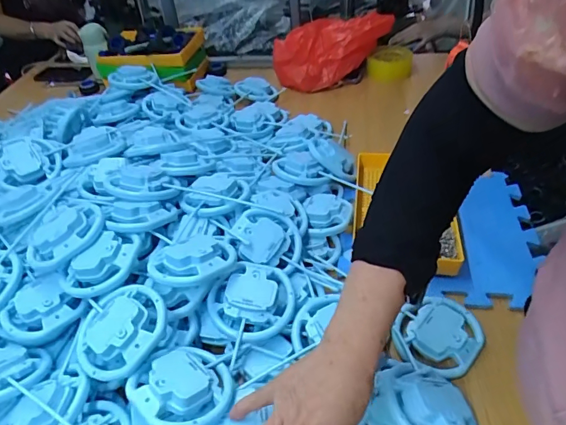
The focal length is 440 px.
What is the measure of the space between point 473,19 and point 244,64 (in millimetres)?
883

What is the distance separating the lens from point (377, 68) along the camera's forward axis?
1209 millimetres

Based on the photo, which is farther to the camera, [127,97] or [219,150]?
[127,97]

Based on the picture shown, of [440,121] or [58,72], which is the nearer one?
[440,121]

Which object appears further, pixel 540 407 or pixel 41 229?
pixel 41 229

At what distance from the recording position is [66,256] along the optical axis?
534 millimetres

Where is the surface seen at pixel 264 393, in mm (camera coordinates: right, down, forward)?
(-17, 173, 417)

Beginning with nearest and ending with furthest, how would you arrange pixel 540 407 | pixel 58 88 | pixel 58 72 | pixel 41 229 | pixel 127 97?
1. pixel 540 407
2. pixel 41 229
3. pixel 127 97
4. pixel 58 88
5. pixel 58 72

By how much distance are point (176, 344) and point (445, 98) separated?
0.392m

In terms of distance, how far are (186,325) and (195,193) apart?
0.664 ft

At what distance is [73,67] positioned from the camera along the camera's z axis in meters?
1.497

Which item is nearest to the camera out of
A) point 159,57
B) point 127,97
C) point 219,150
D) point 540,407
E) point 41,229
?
point 540,407

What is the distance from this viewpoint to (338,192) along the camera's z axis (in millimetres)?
787

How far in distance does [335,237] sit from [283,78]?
2.128 ft

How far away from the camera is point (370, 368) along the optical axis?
38.6 cm

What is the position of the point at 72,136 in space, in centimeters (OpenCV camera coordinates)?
(-40.8, -14.7, 84.3)

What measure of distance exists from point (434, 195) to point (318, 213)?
0.927ft

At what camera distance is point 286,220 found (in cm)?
62.5

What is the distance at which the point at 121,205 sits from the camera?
59.1 centimetres

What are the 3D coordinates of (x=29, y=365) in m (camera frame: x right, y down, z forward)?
(-0.294, 0.176, 0.505)

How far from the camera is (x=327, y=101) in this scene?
115.1cm

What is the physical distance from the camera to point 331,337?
40.4cm

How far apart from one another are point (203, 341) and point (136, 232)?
0.165m
